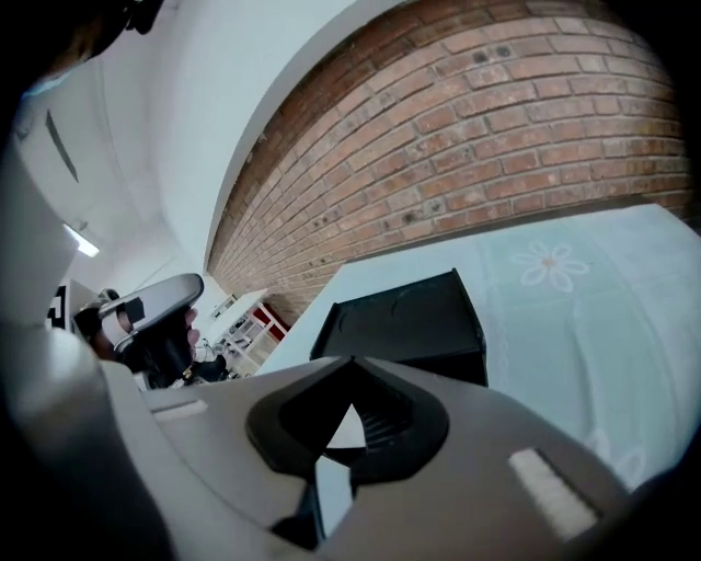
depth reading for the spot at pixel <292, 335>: 465 mm
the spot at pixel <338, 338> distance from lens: 261 mm
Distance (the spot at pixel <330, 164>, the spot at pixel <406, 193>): 288 mm
